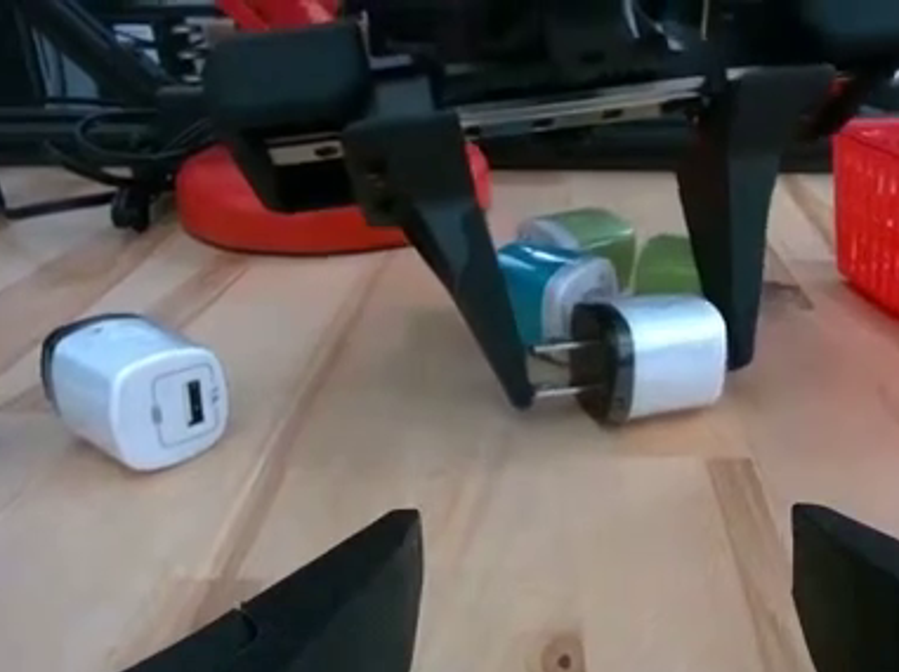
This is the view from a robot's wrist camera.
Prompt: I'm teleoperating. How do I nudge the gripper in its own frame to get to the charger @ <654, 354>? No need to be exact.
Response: 2 cm to the right; 0 cm up; 9 cm forward

